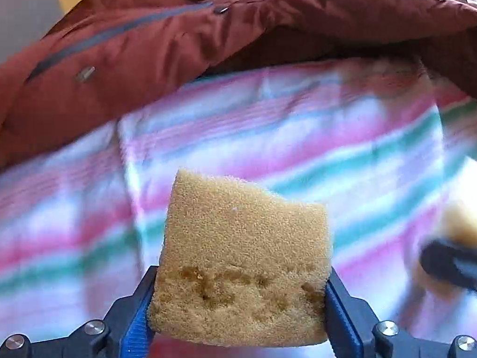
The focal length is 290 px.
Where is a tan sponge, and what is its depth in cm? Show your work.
Location: (242, 241)
Opposite edges: (161, 252), (327, 279)
Span in the image = √((327 − 161)² + (279 − 252)²) = 168 px
Actual span ≈ 5.6 cm
Distance from the camera = focal length × actual span ÷ span in the image = 290 × 5.6 ÷ 168 = 9.7 cm
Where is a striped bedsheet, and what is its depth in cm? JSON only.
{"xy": [294, 129], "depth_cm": 19.8}
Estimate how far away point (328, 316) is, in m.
0.087
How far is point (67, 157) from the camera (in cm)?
18.5
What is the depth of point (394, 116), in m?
0.207
